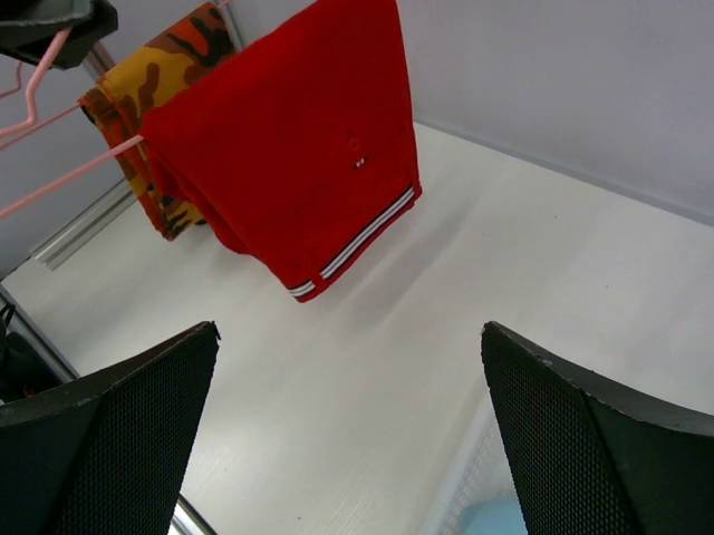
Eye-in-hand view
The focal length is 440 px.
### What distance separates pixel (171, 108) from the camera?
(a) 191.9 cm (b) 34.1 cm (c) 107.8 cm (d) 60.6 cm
(b) 34.1 cm

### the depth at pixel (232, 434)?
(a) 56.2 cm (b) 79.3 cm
(a) 56.2 cm

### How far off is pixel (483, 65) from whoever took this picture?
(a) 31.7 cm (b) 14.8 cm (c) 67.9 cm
(c) 67.9 cm

